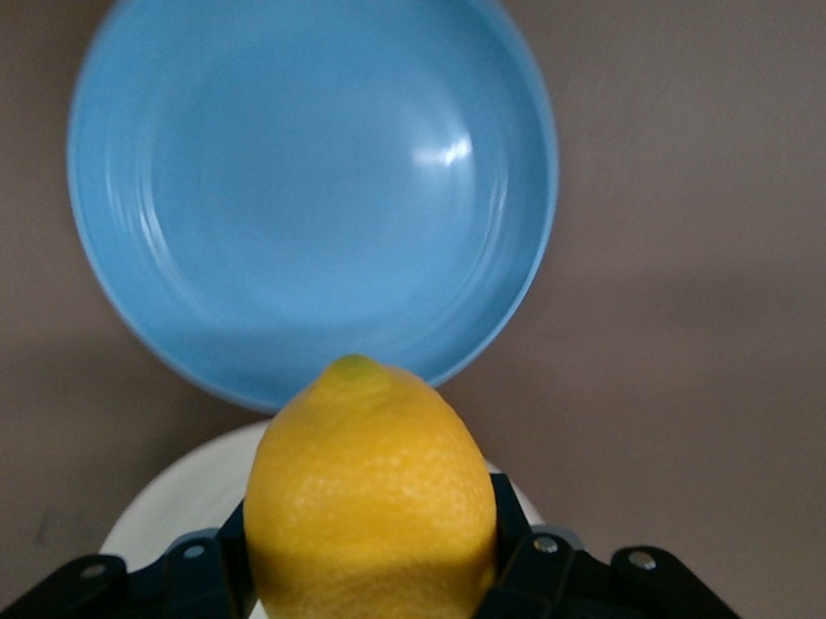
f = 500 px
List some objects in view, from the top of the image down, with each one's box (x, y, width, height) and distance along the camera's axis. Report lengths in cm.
blue plate: [68, 0, 490, 413], 22.3 cm
white plate: [101, 420, 441, 151], 22.7 cm

